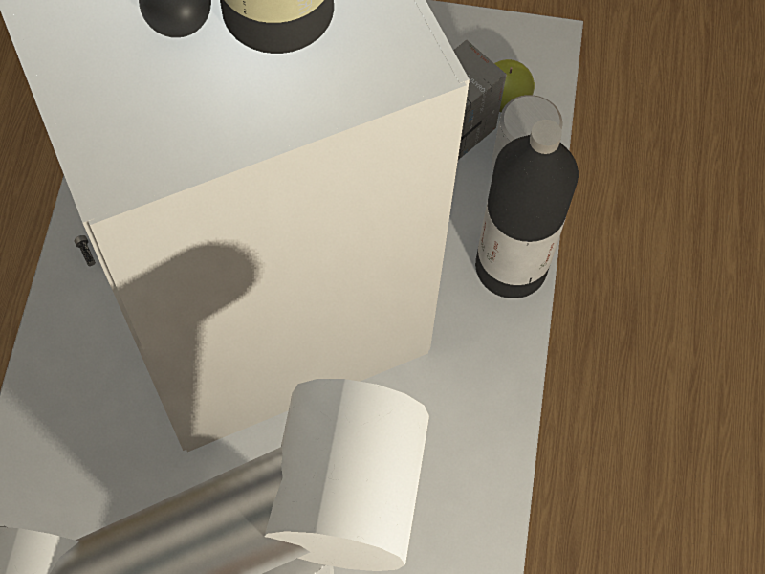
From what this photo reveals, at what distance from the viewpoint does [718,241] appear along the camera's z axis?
8.398 ft

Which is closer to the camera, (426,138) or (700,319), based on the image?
(426,138)

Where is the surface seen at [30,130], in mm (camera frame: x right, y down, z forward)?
(-734, -326, 2636)

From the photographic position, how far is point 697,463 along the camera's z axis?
7.777 ft

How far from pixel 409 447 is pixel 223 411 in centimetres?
49.9

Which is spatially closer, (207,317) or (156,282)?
(156,282)

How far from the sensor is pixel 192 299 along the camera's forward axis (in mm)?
1089

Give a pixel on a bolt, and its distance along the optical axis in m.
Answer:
(84, 249), 1.516 m

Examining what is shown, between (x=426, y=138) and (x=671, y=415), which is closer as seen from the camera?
(x=426, y=138)

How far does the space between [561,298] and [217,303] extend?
4.832 ft

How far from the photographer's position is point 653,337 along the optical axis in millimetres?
2472

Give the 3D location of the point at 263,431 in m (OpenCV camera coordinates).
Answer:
(-0.136, 0.165, 1.441)

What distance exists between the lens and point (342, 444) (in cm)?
88.0

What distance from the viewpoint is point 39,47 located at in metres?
0.97

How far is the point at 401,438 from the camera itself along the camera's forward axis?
35.29 inches

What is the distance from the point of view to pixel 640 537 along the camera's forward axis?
7.586 feet

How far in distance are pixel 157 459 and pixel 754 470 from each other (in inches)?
53.01

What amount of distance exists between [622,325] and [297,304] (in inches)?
55.17
